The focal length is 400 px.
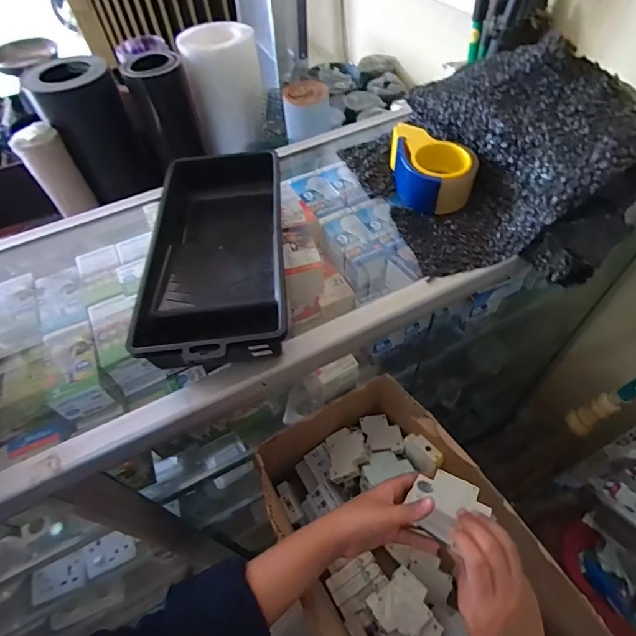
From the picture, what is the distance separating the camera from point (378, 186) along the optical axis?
1.991 ft

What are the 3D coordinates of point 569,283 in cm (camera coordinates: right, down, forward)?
(31.6, -4.3, 49.9)

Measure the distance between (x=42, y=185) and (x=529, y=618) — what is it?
1.419m

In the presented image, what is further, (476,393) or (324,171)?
(476,393)

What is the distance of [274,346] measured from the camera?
0.400 metres

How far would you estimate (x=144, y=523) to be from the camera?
547mm

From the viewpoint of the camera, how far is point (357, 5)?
134.0 cm

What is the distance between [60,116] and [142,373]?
875 mm

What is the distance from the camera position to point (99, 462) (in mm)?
393

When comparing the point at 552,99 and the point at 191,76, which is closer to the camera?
the point at 552,99

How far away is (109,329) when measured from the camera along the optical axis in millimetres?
551

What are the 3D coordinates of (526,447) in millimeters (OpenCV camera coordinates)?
(560, 347, 1071)

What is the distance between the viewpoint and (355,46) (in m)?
1.428

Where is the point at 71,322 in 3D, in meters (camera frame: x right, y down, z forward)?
(-0.353, 0.007, 0.570)

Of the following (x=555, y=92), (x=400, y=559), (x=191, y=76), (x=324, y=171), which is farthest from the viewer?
(x=191, y=76)

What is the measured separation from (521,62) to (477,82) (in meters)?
0.058

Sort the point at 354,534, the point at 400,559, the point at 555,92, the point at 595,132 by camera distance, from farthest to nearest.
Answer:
the point at 400,559, the point at 555,92, the point at 595,132, the point at 354,534

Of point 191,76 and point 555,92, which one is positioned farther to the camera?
point 191,76

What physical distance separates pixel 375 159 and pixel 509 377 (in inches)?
32.88

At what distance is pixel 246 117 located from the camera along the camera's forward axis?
4.401 ft

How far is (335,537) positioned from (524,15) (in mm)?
958

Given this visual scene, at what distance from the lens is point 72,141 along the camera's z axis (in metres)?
1.102

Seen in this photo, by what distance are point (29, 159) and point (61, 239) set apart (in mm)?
701
